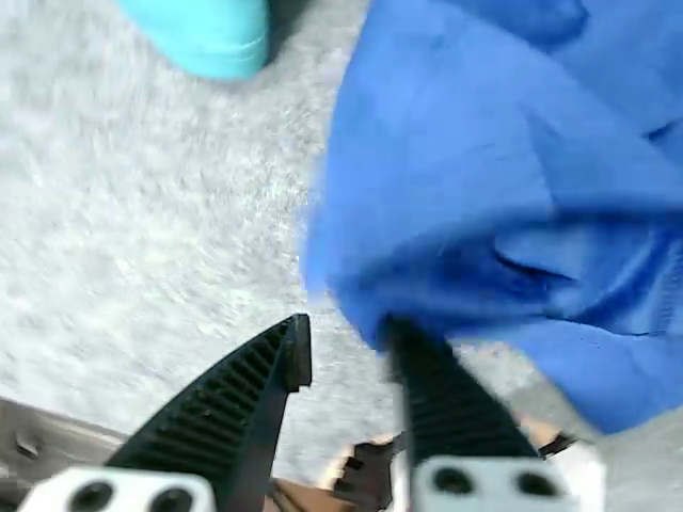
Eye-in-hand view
The teal cloth at (208,32) and the spot at (196,437): distance in m?
0.128 meters.
Please compare the teal cloth at (208,32) and the spot at (261,482) and say which is nearer to the camera.
The spot at (261,482).
The spot at (169,368) closer than the spot at (591,42)?
No.
what is distance of the spot at (218,261) to the camera
Measure in m.
0.220 meters.
From the camera's point of view, which is nearer: the spot at (196,437) or the spot at (38,245)?
The spot at (196,437).
dist the spot at (591,42) to the spot at (38,245) in m?
0.242 meters.
What distance is the spot at (298,459) from the camera at in m?
0.261 meters.
Estimate the distance that separates the spot at (298,459) and the spot at (169,368). Measure in m.
0.084 meters.
